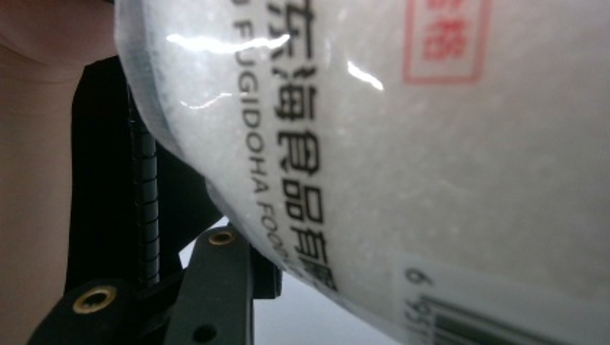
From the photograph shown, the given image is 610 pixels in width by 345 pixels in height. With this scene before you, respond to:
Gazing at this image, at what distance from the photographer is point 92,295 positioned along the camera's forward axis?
0.074 metres

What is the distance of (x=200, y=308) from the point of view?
69 mm

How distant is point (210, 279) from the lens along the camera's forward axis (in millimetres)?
77

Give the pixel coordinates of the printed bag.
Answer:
[403,160]

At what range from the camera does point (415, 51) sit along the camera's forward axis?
4.3cm

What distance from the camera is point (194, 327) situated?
0.065 m
